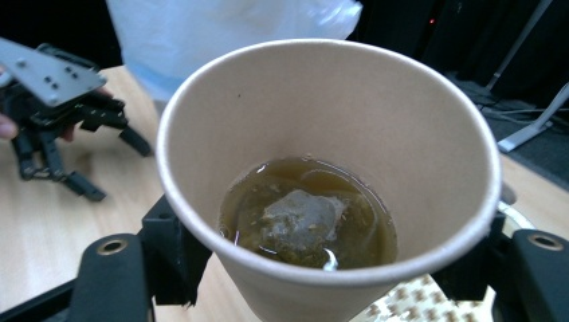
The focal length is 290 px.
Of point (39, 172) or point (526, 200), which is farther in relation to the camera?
point (526, 200)

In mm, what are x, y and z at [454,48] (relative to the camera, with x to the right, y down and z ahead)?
(1041, -684, 1771)

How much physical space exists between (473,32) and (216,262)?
83.58 inches

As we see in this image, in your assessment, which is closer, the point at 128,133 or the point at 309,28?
the point at 309,28

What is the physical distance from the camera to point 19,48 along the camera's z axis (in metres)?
0.26

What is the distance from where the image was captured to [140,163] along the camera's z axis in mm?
366

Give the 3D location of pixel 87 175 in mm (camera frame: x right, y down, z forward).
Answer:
(-233, 17, 344)

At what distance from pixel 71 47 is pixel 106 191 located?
4.079 ft

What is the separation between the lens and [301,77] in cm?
9.7

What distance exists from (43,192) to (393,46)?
1.70m

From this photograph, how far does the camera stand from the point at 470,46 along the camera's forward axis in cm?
187.4

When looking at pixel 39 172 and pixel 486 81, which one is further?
pixel 486 81

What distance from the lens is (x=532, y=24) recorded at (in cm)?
163.7

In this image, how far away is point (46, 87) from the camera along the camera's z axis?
0.27 m

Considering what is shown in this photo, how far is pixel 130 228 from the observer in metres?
0.30

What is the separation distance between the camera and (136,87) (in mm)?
478

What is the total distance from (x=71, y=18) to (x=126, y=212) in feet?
4.11

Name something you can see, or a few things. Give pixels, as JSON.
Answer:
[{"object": "cup", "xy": [328, 180]}, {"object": "soggy tea bag", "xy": [302, 222]}]
